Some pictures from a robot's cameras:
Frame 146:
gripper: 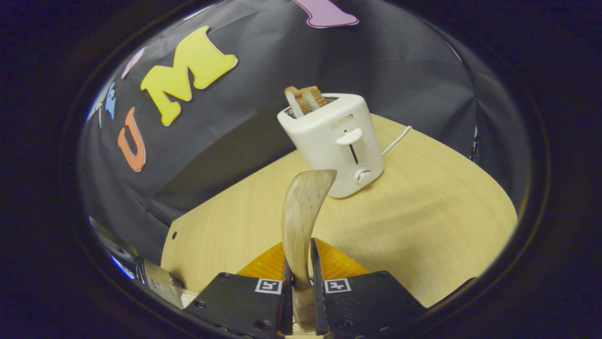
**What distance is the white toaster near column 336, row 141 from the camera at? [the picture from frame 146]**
18 centimetres

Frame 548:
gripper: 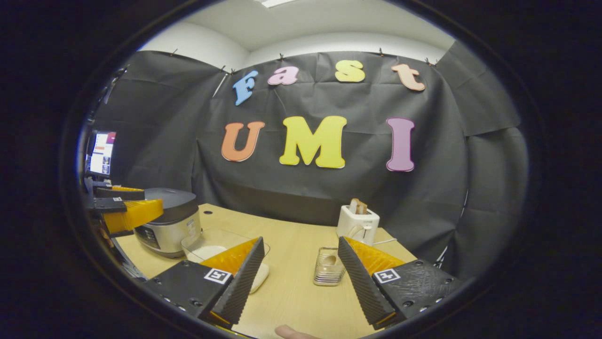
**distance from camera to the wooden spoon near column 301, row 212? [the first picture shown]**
9 centimetres

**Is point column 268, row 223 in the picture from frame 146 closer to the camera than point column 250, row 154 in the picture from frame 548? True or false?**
True

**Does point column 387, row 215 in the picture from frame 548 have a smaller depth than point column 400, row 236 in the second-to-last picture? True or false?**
False

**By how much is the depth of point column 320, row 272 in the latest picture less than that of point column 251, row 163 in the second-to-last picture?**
19 centimetres

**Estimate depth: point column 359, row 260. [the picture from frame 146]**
17 centimetres

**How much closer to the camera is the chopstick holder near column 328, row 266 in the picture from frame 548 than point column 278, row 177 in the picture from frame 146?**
11 centimetres

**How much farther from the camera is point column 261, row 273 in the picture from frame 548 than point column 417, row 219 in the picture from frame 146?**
17 centimetres

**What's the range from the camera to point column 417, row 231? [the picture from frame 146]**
16 centimetres

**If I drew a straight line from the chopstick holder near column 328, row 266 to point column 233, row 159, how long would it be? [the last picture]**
91 centimetres

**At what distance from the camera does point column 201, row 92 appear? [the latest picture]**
89 centimetres

